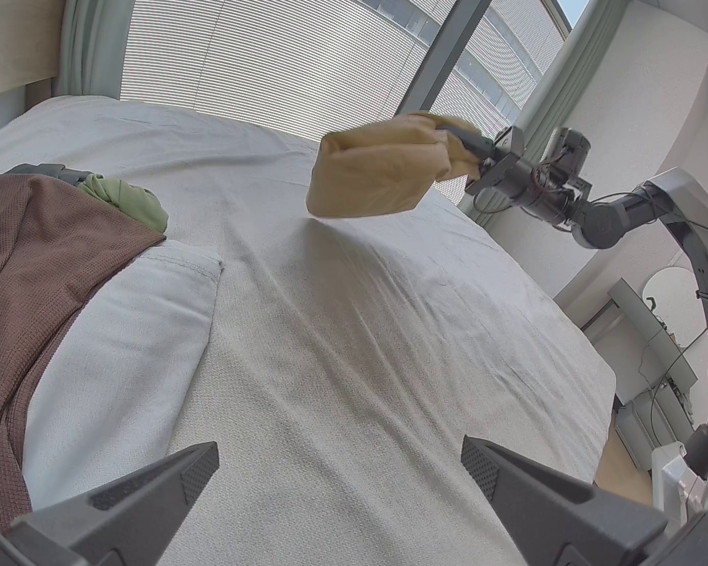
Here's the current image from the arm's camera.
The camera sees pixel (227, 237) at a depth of 323 millimeters.
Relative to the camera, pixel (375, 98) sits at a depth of 1256 millimeters.
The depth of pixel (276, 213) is 423 millimeters.
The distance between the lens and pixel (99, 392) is 106 millimeters.
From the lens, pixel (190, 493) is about 60 millimeters away.
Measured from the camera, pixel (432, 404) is 270 millimeters away.
